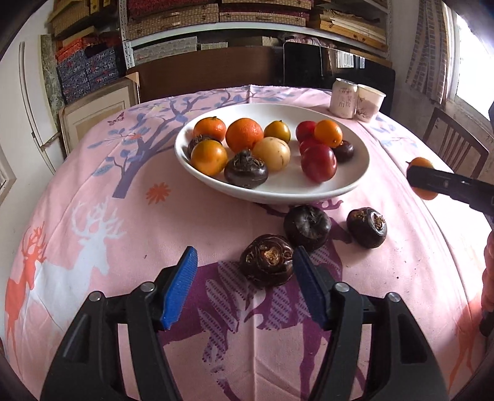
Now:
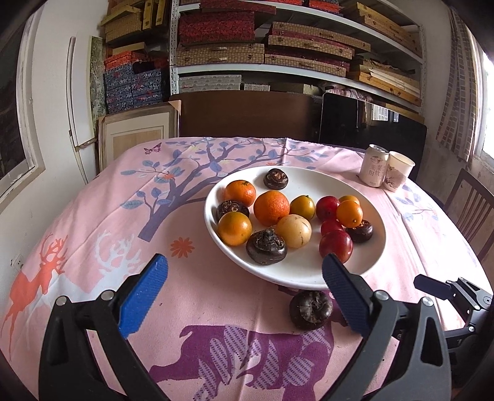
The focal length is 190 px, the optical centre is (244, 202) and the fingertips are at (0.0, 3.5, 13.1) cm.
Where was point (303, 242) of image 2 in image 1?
[283, 161]
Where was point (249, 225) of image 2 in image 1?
[223, 151]
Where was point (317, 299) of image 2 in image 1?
[312, 214]
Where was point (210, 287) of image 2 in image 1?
[194, 225]
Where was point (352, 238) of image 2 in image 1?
[335, 154]
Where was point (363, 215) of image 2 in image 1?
[342, 134]
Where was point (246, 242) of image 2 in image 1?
[223, 170]
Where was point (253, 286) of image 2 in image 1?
[239, 215]
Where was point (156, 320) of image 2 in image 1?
[145, 275]
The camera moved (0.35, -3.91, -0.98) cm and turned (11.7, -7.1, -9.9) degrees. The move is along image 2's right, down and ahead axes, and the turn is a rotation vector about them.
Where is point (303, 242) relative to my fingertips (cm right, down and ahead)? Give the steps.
In image 1: (283, 161)
Lens distortion: too large to triangulate
Depth by eye ≈ 20.8 cm
Right of the camera ≈ 6.7 cm
Down from the camera ≈ 4.5 cm
Offset = (right, down, depth) − fingertips = (6.7, 4.5, 20.8) − (0.0, 3.5, 13.1) = (6.7, 1.0, 7.7) cm
Between the fingers? no
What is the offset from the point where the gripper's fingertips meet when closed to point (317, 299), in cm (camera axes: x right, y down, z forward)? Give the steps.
In image 1: (312, 214)
Lens distortion: too large to triangulate
Depth by eye ≈ 15.1 cm
Right of the camera ≈ 6.8 cm
Down from the camera ≈ 9.0 cm
Offset = (right, down, depth) − fingertips = (6.8, 9.0, 15.1) − (0.0, 3.5, 13.1) = (6.8, 5.5, 2.0) cm
Between the fingers? no
